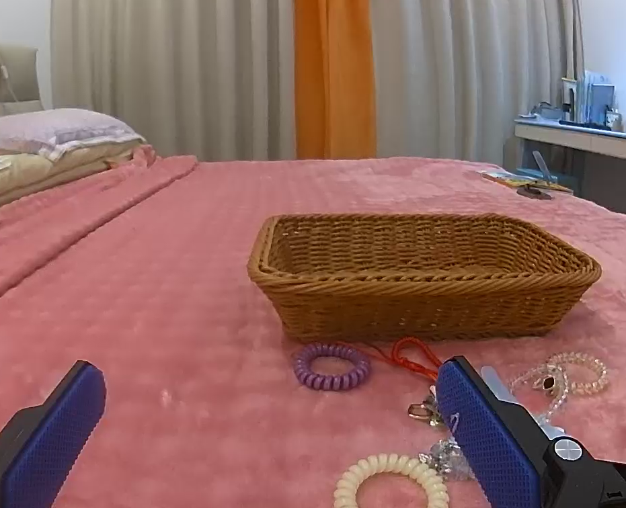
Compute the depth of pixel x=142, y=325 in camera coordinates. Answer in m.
0.323 m

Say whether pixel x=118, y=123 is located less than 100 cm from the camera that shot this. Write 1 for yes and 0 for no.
0

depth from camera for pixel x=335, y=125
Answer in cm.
201.2 cm

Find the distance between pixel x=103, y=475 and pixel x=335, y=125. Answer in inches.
78.9 in

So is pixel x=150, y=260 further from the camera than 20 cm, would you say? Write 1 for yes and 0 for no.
1

